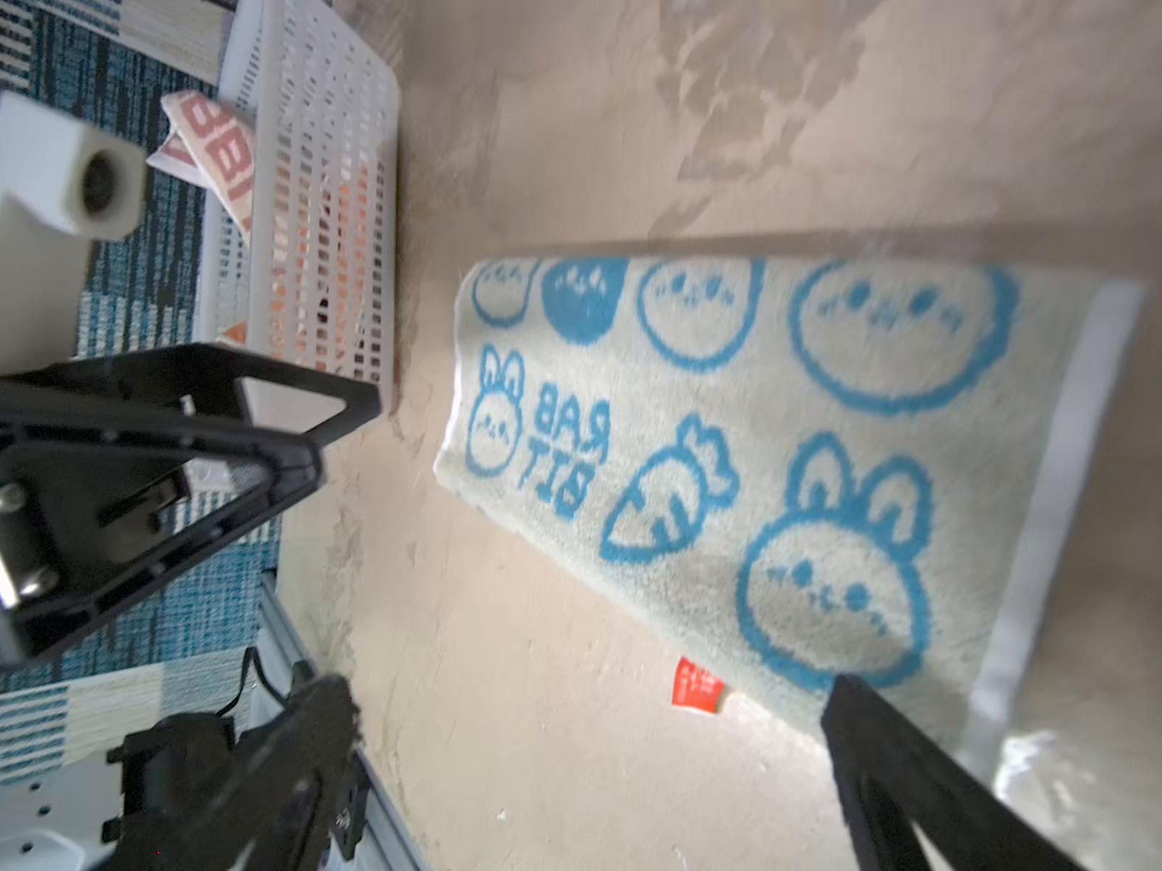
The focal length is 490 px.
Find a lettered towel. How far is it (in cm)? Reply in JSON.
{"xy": [789, 446], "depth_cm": 15.1}
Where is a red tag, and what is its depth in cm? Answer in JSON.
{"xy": [696, 694], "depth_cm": 18.3}
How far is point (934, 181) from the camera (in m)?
0.14
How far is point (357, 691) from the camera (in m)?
0.42
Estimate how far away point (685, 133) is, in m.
0.20
